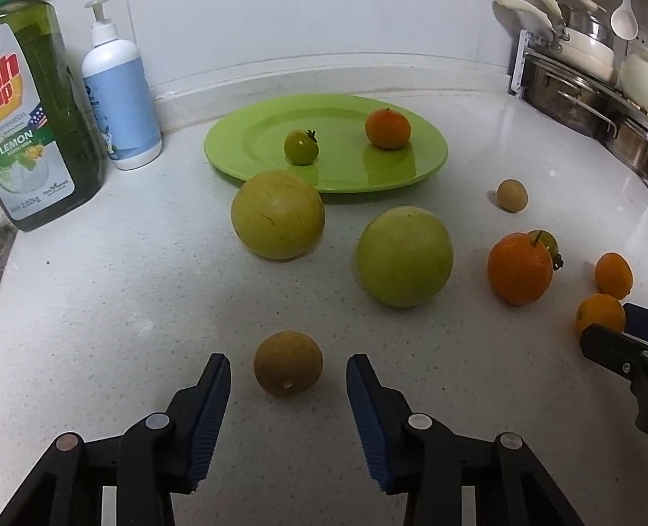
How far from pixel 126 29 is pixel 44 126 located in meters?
0.16

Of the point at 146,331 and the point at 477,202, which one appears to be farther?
the point at 477,202

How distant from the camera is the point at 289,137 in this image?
238mm

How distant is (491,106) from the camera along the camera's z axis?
45.3cm

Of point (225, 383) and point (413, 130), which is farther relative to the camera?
point (413, 130)

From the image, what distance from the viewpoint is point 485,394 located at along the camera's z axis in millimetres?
127

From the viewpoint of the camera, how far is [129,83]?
0.698ft

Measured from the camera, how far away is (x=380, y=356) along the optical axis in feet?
0.47

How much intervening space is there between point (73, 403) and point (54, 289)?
0.10m

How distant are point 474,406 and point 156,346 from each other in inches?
6.17

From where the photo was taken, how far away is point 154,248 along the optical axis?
0.19 m

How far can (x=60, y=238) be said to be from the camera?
20.0 centimetres

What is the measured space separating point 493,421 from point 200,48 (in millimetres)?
433

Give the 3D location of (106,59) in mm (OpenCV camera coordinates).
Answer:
(-180, -183, 186)

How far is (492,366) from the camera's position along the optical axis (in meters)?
0.14

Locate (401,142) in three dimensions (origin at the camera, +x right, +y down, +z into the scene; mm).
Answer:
(70, -107, 264)

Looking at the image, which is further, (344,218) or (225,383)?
(344,218)

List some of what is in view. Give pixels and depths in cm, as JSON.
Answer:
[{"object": "green plate", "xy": [421, 164], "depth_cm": 23.9}, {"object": "small brown fruit", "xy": [288, 364], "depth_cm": 11.3}]
